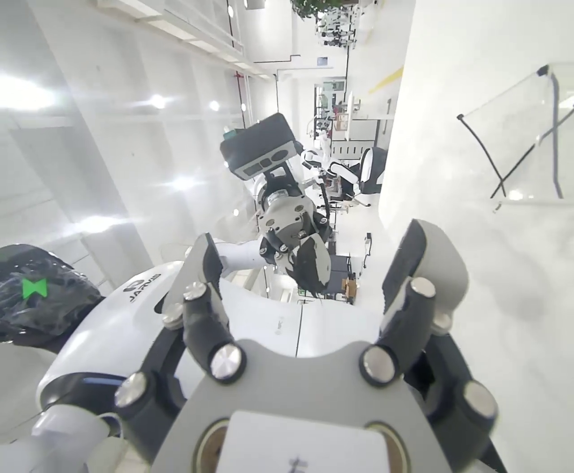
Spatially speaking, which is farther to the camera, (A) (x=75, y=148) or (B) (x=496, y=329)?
(A) (x=75, y=148)

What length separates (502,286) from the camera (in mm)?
200

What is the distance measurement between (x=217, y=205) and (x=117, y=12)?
673.6 centimetres

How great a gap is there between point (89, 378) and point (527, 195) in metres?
0.584

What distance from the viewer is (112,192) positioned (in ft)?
20.376

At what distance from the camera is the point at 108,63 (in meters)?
5.630

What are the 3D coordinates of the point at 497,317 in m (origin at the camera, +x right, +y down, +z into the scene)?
(0.197, 0.099, 0.204)

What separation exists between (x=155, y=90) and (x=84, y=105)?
1.954 metres

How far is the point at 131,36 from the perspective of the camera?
5778 mm

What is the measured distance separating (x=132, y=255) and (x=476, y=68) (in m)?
9.077

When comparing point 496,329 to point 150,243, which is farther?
point 150,243

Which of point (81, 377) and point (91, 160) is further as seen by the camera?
point (91, 160)

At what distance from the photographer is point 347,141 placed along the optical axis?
368.2 centimetres

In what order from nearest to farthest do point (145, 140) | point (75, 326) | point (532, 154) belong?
point (532, 154)
point (75, 326)
point (145, 140)

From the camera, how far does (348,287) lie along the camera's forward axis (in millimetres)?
5111

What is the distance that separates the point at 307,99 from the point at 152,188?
7.479 metres

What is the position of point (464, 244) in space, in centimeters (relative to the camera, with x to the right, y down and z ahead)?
(20.8, 3.1, 25.9)

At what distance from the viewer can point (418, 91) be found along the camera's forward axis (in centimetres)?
43.8

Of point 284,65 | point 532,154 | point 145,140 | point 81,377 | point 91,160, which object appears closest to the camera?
point 532,154

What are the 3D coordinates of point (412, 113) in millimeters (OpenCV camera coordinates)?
(250, -251, 462)

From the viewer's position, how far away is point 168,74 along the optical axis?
22.599 feet

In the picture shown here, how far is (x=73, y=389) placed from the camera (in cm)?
27.8

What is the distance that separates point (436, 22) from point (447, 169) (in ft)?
1.018
